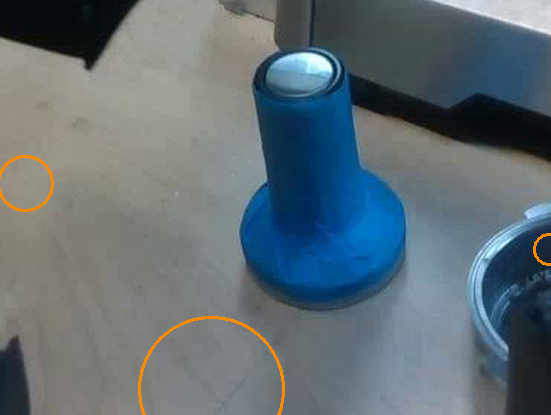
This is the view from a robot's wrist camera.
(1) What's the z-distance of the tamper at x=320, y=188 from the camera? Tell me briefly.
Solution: Maybe 250 mm.
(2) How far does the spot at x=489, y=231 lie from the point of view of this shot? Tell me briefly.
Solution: Approximately 282 mm.
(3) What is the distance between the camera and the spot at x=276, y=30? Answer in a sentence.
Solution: I'd say 331 mm.
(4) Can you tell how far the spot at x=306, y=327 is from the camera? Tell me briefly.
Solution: 267 mm, roughly.
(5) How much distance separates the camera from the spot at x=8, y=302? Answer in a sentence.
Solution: It's 289 mm away.
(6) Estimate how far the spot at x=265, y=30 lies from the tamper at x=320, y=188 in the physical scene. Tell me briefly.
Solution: Just about 141 mm.
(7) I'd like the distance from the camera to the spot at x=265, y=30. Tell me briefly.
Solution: Somewhere near 373 mm.
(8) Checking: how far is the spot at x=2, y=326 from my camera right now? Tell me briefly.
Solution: 283 mm, roughly.
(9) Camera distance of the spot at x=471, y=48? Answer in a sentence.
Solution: That's 280 mm.
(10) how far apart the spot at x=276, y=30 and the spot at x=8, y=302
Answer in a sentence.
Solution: They're about 135 mm apart.
